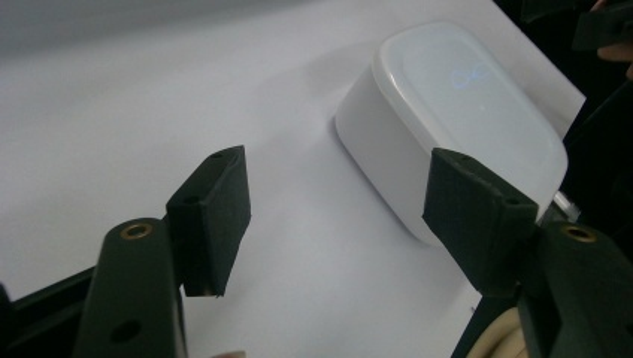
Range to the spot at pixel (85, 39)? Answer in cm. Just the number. 16.8
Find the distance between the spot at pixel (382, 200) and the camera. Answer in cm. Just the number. 21.2
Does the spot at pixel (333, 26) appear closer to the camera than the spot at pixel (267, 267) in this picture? no
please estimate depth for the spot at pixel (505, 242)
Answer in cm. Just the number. 7.5
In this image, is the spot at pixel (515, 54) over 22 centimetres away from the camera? yes
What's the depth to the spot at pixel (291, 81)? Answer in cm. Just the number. 22.1
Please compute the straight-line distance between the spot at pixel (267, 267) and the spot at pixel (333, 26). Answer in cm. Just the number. 20.6
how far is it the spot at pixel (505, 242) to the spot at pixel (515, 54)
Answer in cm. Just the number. 44.0
